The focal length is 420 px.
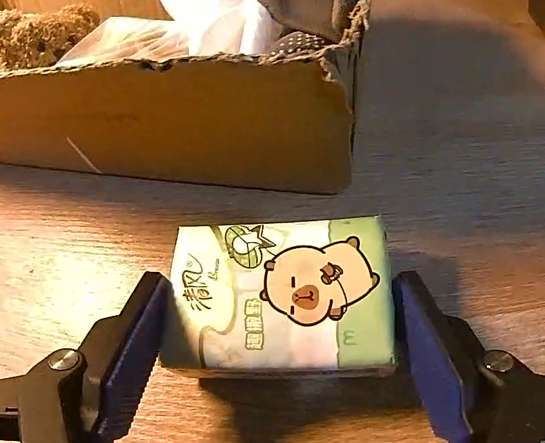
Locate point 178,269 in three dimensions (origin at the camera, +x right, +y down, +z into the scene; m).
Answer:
(-0.027, 0.014, 0.120)

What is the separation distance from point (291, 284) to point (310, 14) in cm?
11.7

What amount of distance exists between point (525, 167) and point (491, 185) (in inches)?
0.80

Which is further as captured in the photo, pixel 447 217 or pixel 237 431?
pixel 447 217

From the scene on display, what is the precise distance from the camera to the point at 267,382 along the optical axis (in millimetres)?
122

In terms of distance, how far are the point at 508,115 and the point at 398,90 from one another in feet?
0.180

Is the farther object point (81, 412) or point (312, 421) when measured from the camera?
point (312, 421)

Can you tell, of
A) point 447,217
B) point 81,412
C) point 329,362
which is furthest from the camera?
point 447,217

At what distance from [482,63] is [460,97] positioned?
0.115 feet

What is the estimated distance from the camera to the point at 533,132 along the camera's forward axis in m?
0.159

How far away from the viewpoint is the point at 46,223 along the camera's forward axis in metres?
0.171

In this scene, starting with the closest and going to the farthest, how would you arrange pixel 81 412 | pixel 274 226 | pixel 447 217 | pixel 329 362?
pixel 81 412
pixel 329 362
pixel 274 226
pixel 447 217

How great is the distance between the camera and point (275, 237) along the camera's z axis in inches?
4.71

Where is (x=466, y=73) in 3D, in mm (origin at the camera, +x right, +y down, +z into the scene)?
(100, -73, 187)

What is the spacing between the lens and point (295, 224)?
0.121 m

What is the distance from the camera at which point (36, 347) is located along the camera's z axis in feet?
0.447

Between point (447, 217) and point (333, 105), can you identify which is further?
point (447, 217)

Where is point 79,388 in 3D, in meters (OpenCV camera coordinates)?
(-0.039, 0.035, 0.073)

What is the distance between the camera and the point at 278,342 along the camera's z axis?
4.10 inches

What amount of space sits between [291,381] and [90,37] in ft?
0.615

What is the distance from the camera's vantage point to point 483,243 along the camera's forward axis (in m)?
0.135

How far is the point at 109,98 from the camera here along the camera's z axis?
124mm

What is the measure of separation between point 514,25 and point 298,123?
0.619ft
